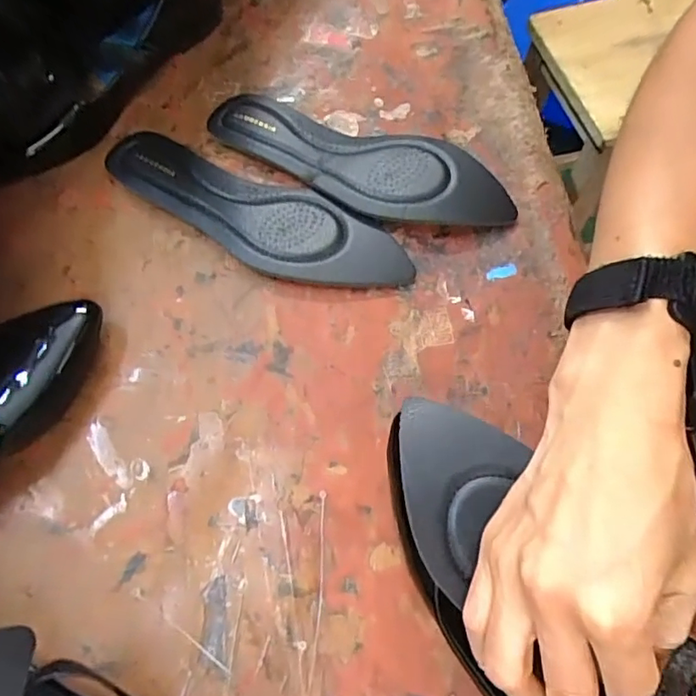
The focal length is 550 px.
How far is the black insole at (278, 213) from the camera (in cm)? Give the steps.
Opposite edges: (104, 163), (414, 280)
Physical span ≈ 23.4 cm
Apparent span = √((414 - 104)² + (280 - 163)²) = 331 px
Depth = focal length × physical span / apparent span = 550 × 23.4 / 331 = 38.9 cm
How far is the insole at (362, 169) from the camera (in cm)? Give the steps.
Opposite edges: (210, 133), (516, 209)
Physical span ≈ 22.8 cm
Apparent span = √((516 - 210)² + (209 - 133)²) = 315 px
Depth = focal length × physical span / apparent span = 550 × 22.8 / 315 = 39.8 cm
